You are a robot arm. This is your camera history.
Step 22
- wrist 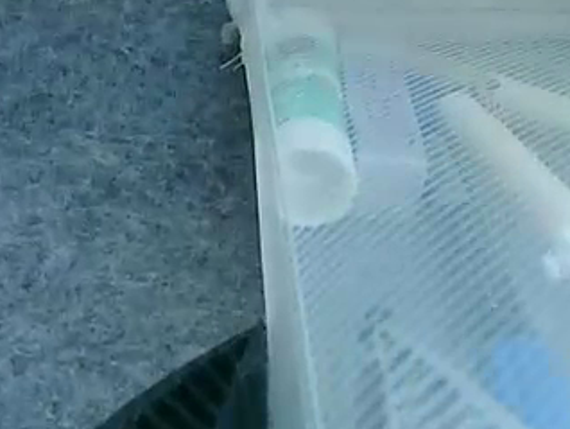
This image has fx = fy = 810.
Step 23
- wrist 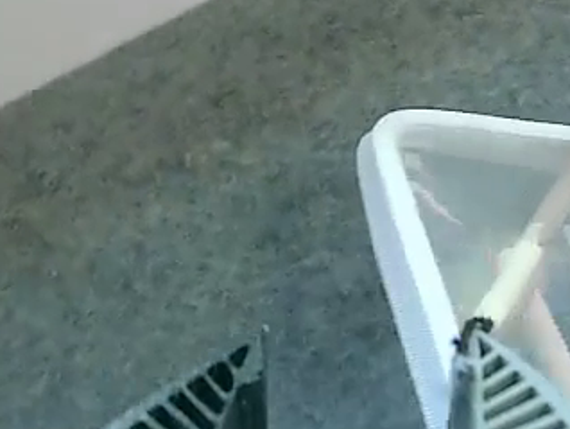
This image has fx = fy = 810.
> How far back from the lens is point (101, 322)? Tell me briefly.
The range from the camera to point (101, 322) is 0.392 meters.
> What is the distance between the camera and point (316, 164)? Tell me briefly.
The image puts point (316, 164) at a depth of 0.409 meters.
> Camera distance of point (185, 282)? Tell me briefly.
Along the camera's viewing axis, point (185, 282) is 0.392 meters out.
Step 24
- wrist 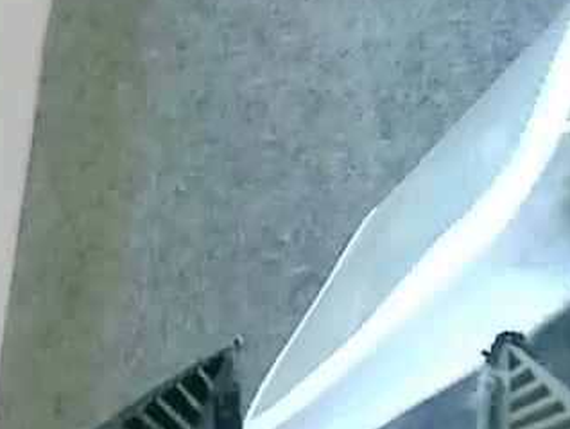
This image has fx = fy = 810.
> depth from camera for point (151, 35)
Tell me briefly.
The distance from the camera to point (151, 35) is 0.497 meters.
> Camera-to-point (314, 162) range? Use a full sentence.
From the viewpoint of this photo, point (314, 162) is 0.390 meters away.
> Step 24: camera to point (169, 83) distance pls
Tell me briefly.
The camera sees point (169, 83) at a depth of 0.478 meters.
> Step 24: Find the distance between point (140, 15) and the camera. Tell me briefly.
The z-distance from the camera to point (140, 15) is 0.508 meters.
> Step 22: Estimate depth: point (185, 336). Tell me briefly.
The camera depth at point (185, 336) is 0.248 meters.
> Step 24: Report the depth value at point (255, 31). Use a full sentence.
The distance from the camera to point (255, 31) comes out to 0.434 meters.
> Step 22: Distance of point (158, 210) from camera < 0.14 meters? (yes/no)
no
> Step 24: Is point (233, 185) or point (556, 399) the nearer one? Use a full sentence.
From the camera's viewpoint, the closer of point (233, 185) and point (556, 399) is point (556, 399).
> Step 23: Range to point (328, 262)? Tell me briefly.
The z-distance from the camera to point (328, 262) is 0.379 meters.
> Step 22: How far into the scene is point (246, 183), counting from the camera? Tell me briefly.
The distance from the camera to point (246, 183) is 0.253 meters.
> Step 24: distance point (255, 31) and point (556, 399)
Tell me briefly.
Point (255, 31) and point (556, 399) sit about 0.354 meters from each other.
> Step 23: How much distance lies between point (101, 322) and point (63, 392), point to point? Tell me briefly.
As the crow flies, point (101, 322) to point (63, 392) is 0.037 meters.
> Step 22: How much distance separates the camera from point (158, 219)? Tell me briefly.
The camera is separated from point (158, 219) by 0.253 meters.
